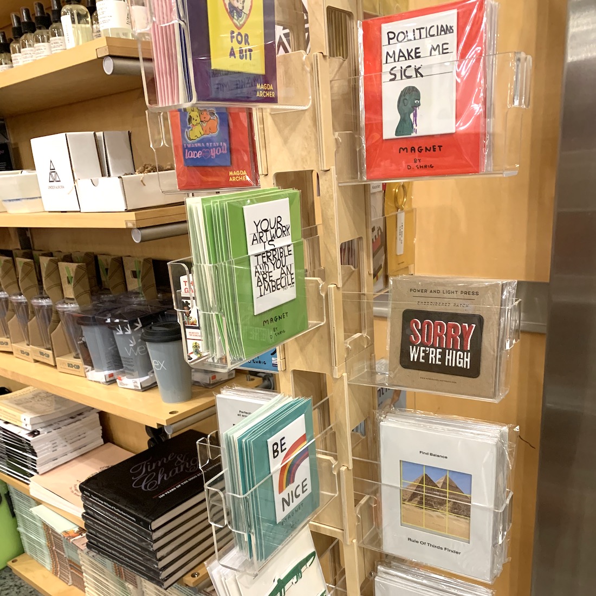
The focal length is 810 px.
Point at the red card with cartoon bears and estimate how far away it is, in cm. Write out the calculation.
Pixel: (213, 148)
Edges: (170, 111), (257, 185)
Size in the image = sqrt((257 - 170)^2 + (185 - 111)^2) = 114 px
Real size ≈ 11.7 cm
Depth = focal length * real size / size in the image = 810 * 11.7 / 114 = 83.1 cm
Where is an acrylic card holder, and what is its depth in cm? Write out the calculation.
Pixel: (431, 148)
Edges: (338, 141), (528, 105)
Size in the image = sqrt((528 - 338)^2 + (141 - 105)^2) = 193 px
Real size ≈ 17.4 cm
Depth = focal length * real size / size in the image = 810 * 17.4 / 193 = 73.0 cm
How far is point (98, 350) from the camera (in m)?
1.114
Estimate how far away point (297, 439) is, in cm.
77.5
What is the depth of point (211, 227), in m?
0.688
